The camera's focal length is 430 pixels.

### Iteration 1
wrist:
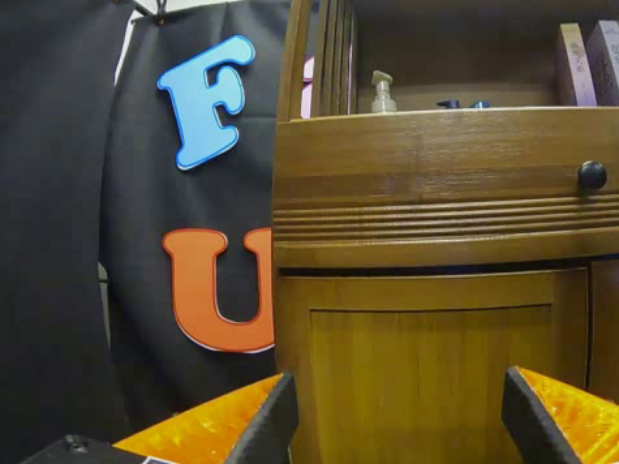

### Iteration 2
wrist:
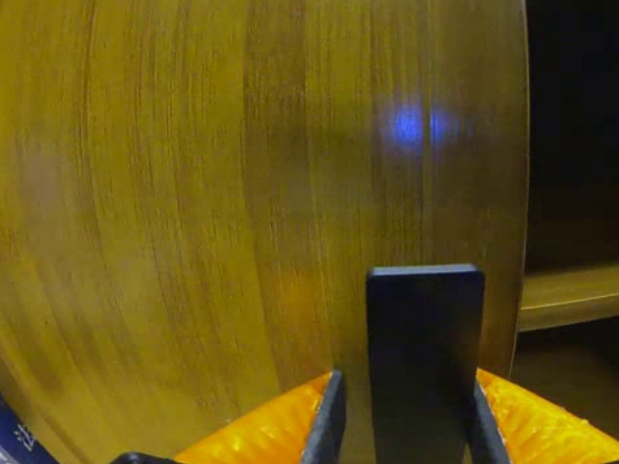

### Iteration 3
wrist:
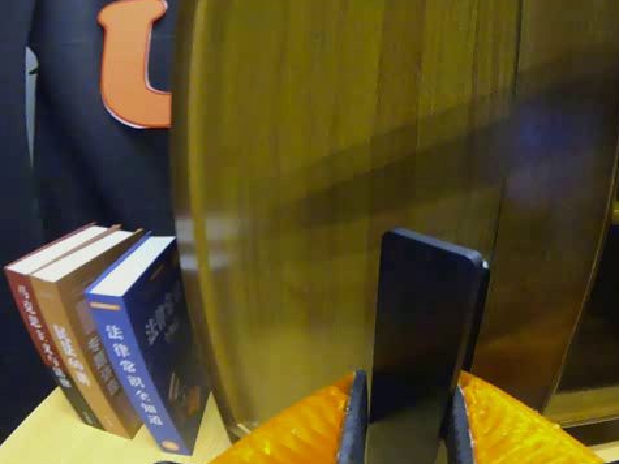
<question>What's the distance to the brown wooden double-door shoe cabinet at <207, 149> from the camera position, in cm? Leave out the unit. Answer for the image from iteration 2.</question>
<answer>13.5</answer>
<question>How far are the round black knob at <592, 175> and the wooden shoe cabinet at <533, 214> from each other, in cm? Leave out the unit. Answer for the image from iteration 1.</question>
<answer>6.3</answer>
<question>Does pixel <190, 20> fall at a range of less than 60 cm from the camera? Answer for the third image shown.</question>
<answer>yes</answer>
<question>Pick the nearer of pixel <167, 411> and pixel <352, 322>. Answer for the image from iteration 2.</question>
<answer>pixel <352, 322></answer>
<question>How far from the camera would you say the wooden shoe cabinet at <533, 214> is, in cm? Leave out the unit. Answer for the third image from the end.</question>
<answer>29.7</answer>
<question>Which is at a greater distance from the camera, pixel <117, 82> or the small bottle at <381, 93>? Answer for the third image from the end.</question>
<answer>pixel <117, 82></answer>
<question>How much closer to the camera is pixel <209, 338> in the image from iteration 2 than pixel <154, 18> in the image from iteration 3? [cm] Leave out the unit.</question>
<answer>50.8</answer>
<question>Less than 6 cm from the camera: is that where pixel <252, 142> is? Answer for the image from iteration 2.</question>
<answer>no</answer>
